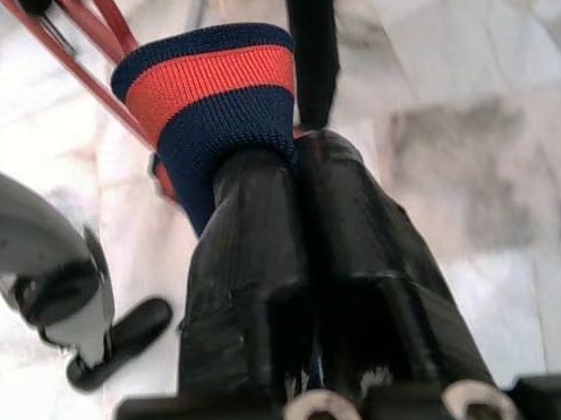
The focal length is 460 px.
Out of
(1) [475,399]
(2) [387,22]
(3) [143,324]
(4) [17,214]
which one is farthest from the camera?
(2) [387,22]

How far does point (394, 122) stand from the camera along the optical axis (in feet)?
2.96

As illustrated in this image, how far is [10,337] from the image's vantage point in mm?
860

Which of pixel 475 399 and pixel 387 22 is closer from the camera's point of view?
pixel 475 399

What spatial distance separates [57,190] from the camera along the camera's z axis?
103.7cm

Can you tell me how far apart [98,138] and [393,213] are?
45.17 inches

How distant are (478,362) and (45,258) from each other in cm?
37.4

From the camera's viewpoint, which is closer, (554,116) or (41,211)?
(41,211)

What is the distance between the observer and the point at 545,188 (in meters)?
0.83

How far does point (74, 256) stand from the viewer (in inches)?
15.99

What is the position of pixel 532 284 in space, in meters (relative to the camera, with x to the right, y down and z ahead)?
(0.403, 0.120, 0.759)

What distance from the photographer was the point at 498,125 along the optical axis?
87.9 cm

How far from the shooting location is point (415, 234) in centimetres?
7.6

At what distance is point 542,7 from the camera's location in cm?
96.8

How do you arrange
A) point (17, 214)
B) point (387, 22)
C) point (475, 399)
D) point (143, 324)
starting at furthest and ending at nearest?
1. point (387, 22)
2. point (143, 324)
3. point (17, 214)
4. point (475, 399)

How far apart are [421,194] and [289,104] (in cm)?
79.3

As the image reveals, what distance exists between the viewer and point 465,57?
94.2 cm

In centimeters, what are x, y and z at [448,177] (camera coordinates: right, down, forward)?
(30.7, -6.1, 85.2)

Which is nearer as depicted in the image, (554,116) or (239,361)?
(239,361)

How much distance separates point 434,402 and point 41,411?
0.89 m

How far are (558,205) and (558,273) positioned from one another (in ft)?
0.42

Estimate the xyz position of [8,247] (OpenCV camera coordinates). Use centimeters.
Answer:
(-20.5, 2.8, 33.3)

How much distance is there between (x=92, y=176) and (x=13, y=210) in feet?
2.47
